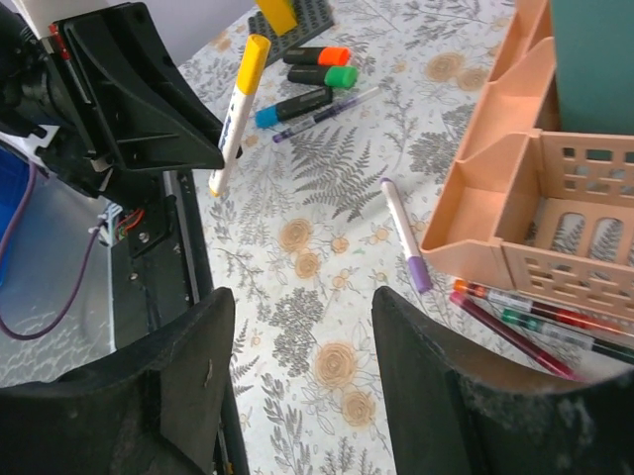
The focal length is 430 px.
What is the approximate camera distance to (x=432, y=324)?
10.5 centimetres

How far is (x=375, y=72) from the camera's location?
503 millimetres

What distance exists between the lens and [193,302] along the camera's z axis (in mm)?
491

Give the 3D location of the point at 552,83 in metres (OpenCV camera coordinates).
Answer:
(0.158, -0.104, 0.292)

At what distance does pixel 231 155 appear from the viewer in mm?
277

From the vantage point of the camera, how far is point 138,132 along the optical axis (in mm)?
291

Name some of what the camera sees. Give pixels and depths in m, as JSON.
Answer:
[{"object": "pens", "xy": [532, 321], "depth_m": 0.307}]

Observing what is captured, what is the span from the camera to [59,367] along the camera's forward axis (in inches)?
21.85

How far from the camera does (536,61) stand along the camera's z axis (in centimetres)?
32.7

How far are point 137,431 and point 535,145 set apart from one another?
11.57 inches

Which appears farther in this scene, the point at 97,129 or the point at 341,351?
the point at 341,351

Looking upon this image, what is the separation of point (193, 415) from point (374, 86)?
0.456 metres

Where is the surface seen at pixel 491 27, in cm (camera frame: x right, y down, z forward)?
(18.1, -21.8, 44.8)

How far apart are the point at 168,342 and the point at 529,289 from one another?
285 mm

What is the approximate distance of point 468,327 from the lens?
1.098ft

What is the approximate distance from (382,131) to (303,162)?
9.8cm

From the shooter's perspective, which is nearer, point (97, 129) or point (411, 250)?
point (97, 129)

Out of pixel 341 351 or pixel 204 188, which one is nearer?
pixel 341 351
